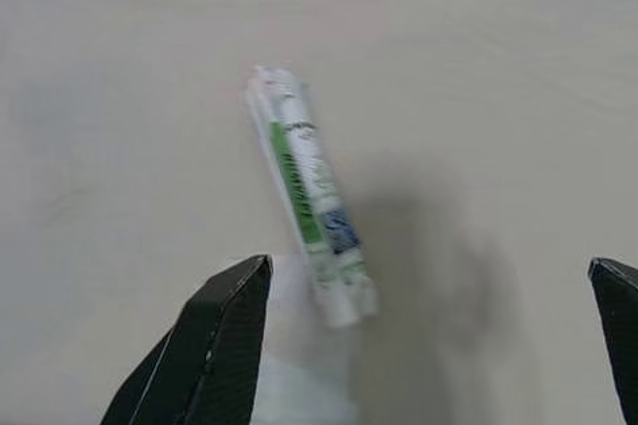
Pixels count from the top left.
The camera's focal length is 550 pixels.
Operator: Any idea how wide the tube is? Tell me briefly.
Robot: The tube: about 28 mm.
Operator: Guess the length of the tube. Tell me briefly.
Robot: I'd put the tube at 146 mm.
